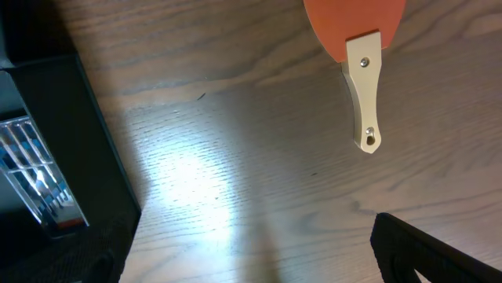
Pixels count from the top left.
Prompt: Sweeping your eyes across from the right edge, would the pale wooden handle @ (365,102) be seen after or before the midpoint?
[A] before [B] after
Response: A

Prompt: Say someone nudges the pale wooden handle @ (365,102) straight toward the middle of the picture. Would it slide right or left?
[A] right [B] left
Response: B

